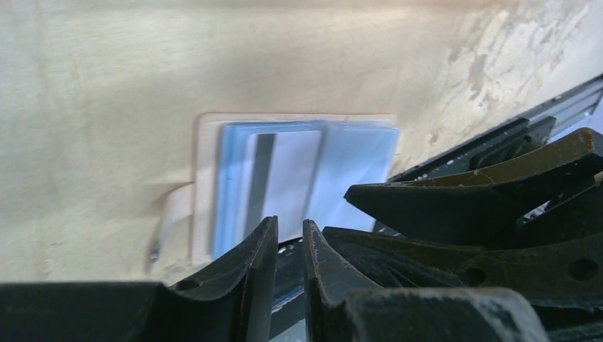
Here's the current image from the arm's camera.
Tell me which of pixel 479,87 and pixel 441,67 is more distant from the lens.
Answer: pixel 479,87
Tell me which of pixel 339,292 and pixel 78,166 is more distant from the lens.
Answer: pixel 78,166
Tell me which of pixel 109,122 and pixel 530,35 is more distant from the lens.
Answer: pixel 530,35
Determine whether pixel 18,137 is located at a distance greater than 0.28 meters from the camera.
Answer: no
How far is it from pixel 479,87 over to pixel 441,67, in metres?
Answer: 0.081 meters
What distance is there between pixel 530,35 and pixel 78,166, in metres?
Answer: 0.405 meters
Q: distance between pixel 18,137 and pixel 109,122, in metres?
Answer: 0.032 meters
